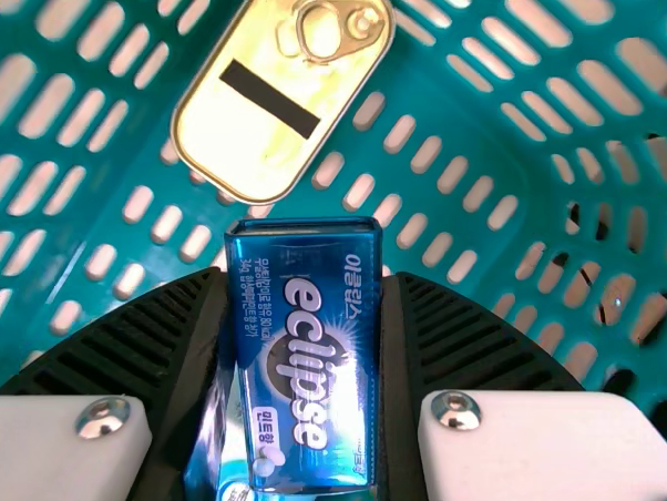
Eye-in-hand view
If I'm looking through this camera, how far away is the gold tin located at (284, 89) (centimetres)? Around 17.2 cm.
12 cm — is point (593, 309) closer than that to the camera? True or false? False.
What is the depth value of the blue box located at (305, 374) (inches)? Around 4.6 in.
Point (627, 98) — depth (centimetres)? Around 14.4 cm.
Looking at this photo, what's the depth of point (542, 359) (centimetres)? Around 8.5 cm.
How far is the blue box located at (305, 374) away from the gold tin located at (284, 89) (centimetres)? Around 11.4 cm.
